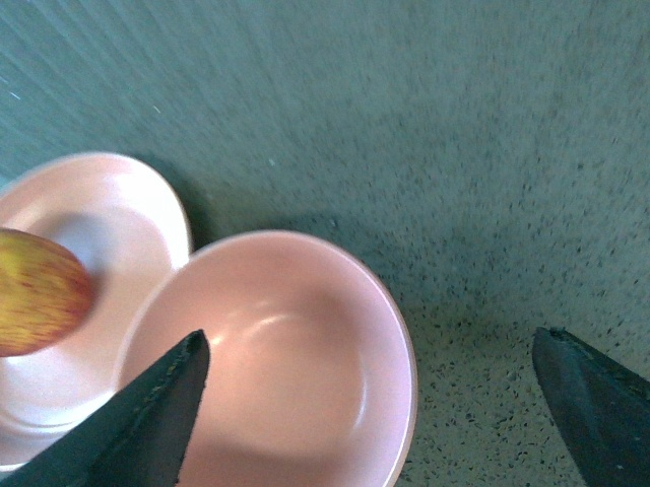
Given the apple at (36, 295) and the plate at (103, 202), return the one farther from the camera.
plate
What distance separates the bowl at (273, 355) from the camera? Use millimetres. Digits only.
229
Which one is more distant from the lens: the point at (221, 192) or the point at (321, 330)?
point at (221, 192)
